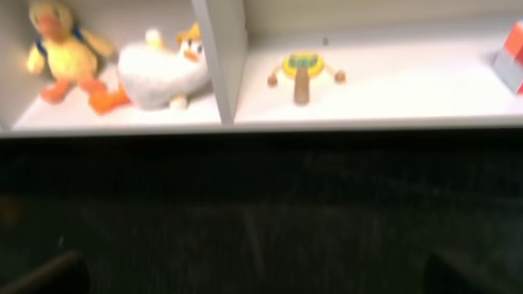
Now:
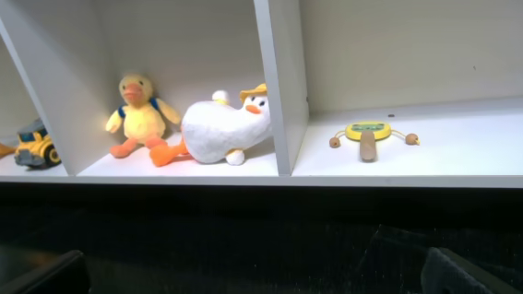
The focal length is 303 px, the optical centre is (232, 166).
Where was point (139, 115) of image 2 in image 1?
[64, 53]
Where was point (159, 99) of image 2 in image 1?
[82, 30]
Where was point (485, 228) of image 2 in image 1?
[390, 148]
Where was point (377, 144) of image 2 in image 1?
[310, 82]
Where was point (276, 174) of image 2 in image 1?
[219, 121]
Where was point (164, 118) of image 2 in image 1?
[94, 51]
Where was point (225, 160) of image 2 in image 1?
[169, 106]
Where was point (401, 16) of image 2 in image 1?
out of view
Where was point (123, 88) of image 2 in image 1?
[35, 19]
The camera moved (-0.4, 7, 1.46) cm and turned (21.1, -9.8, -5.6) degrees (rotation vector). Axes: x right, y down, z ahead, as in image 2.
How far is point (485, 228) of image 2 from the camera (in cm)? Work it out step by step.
Match in image 1: (390, 148)
Lens distortion: small
With the camera's turn undone = (390, 148) rotated by (-21.1, 9.8, 5.6) degrees = (472, 290)
Parallax in y = 290 - 228 = 62 px
Pixels from centre = 290 - 166 = 124 px
Depth = (focal length * move down - pixels from centre * move ahead) / parallax = (303 * 7 - 124 * 1.46) / 62 = (2121 - 181.04) / 62 = 1939.96 / 62 = 31.3 cm
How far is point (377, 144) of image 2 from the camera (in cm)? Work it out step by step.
Match in image 1: (310, 82)
Lens distortion: small
With the camera's turn undone = (310, 82) rotated by (-21.1, 9.8, 5.6) degrees = (368, 205)
Parallax in y = 205 - 144 = 61 px
Pixels from centre = 205 - 166 = 39 px
Depth = (focal length * move down - pixels from centre * move ahead) / parallax = (303 * 7 - 39 * 1.46) / 61 = (2121 - 56.94) / 61 = 2064.06 / 61 = 33.8 cm
